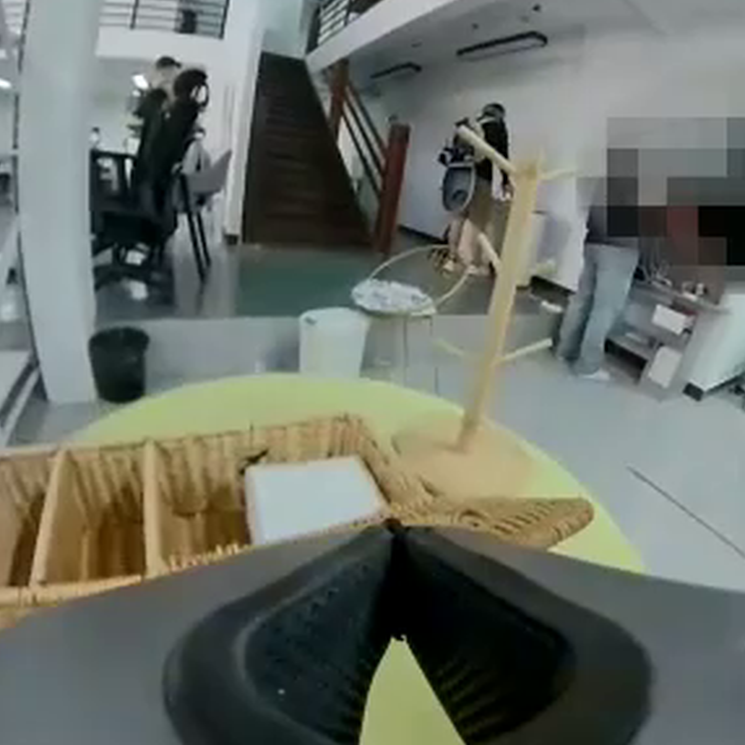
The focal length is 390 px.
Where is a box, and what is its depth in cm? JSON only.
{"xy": [79, 519], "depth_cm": 23.0}
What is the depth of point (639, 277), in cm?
249.2
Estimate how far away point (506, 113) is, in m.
3.939
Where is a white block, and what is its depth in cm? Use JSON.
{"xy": [313, 498], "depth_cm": 27.2}
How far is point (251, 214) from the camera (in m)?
3.515
